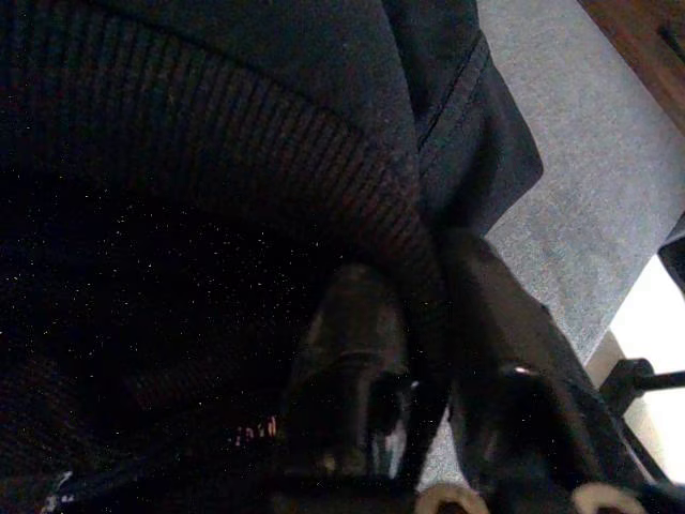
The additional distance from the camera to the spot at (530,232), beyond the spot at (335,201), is 11.0 centimeters.
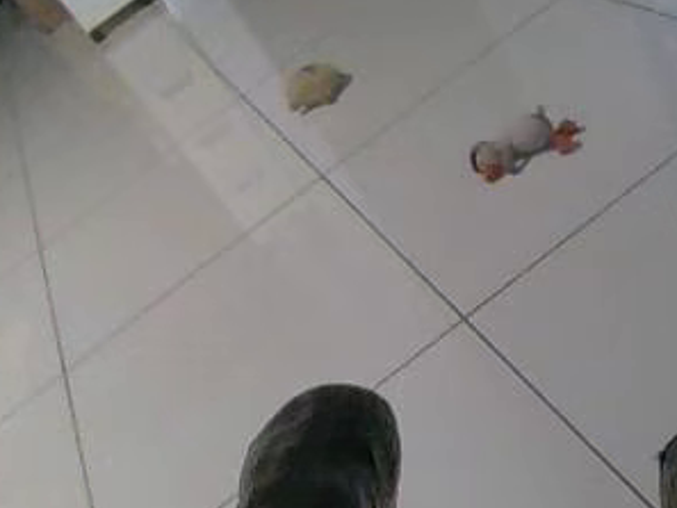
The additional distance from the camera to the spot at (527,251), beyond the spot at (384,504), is 105.4 centimeters.
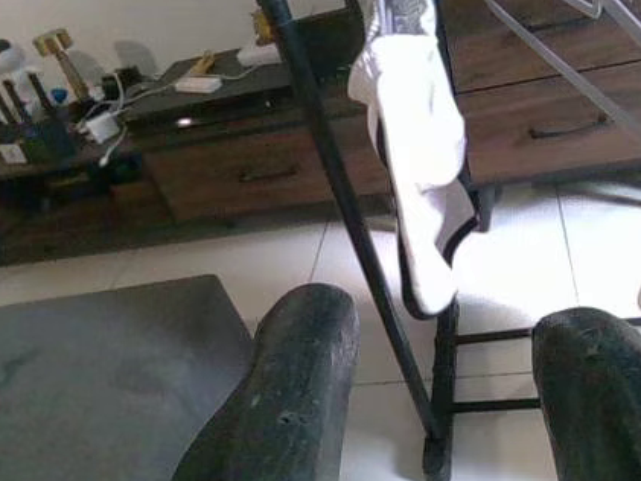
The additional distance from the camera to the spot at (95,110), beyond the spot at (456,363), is 41.6 centimeters.
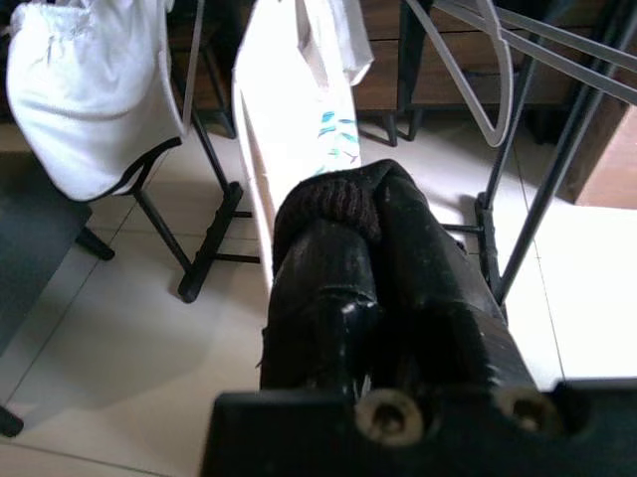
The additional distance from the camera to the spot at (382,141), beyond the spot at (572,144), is 73.2 centimeters.
